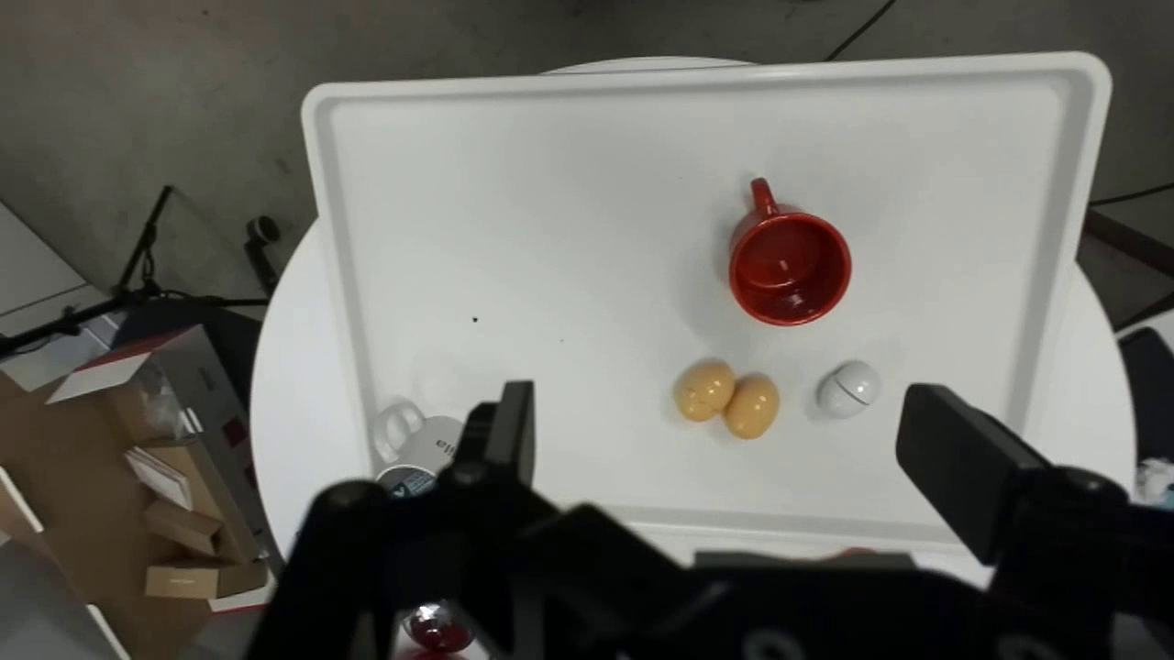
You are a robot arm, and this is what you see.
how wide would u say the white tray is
18.1 inches.
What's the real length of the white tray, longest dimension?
25.7 inches.
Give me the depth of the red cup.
23.1 inches.
